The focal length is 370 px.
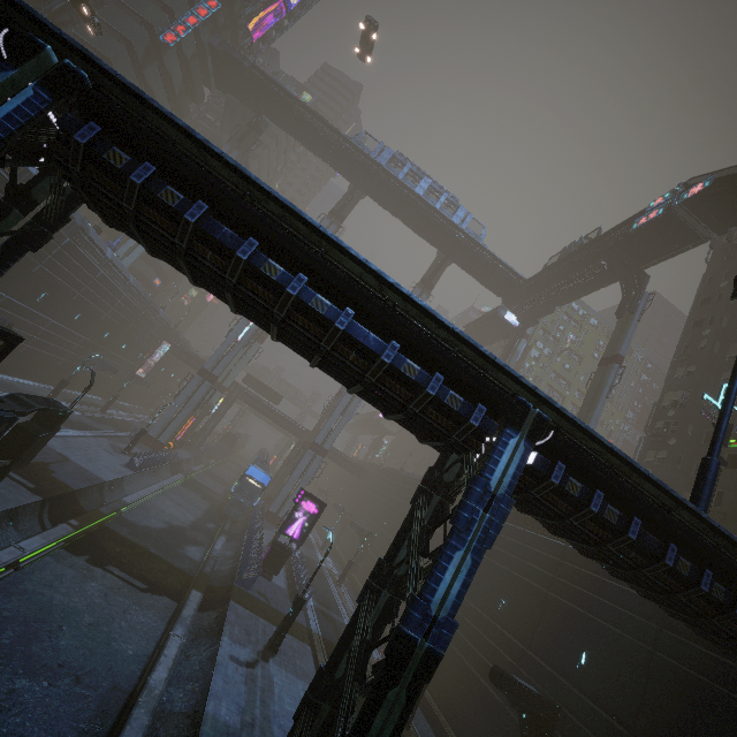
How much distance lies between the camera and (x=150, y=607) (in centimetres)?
1645

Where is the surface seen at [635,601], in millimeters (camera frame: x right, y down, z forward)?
(12140, 10619, 16781)

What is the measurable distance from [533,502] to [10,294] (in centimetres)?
3676

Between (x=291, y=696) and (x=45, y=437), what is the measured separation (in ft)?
51.5

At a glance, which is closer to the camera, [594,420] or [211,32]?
[594,420]

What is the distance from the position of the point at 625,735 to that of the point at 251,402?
55379mm

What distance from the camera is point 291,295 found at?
27.5 feet

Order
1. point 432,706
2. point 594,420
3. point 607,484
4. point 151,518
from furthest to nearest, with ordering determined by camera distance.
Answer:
point 594,420, point 151,518, point 432,706, point 607,484

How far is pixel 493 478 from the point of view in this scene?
8.94 metres

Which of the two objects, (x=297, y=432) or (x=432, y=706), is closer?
(x=432, y=706)

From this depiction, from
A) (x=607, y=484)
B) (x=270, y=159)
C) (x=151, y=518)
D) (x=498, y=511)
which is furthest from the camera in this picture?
(x=270, y=159)

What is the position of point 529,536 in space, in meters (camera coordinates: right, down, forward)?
(10.67, 11.13, 24.48)

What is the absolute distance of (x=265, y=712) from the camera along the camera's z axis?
42.4ft

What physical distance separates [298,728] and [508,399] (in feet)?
31.4

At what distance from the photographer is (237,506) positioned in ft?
116

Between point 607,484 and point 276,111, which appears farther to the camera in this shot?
point 276,111

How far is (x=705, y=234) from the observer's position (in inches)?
1252

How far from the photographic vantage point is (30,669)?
34.5 feet

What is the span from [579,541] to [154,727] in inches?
543

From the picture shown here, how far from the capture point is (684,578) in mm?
10289

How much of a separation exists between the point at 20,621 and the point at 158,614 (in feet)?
18.6

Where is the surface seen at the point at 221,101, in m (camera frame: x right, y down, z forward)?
(-24.07, -43.70, 60.41)

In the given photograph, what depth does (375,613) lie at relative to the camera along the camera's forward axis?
10.3 metres
